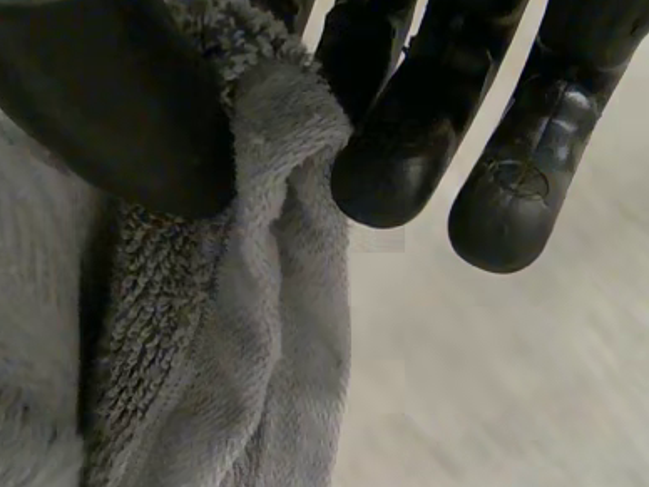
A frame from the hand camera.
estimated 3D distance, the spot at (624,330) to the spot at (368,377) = 216 mm
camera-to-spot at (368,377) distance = 592 mm
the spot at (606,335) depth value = 546 mm
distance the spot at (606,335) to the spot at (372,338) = 195 mm
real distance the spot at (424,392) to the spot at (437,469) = 65 mm
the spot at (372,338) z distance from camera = 601 mm
